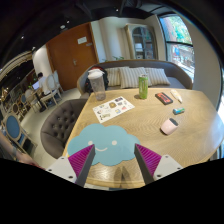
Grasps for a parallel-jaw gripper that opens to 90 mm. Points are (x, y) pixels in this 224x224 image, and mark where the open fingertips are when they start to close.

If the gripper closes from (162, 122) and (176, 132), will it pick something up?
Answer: Yes

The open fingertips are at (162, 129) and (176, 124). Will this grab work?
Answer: No

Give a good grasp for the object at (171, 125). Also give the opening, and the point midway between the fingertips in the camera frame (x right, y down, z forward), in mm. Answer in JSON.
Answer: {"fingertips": [[164, 120], [175, 133]], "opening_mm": 88, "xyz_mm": [263, 70, 332]}

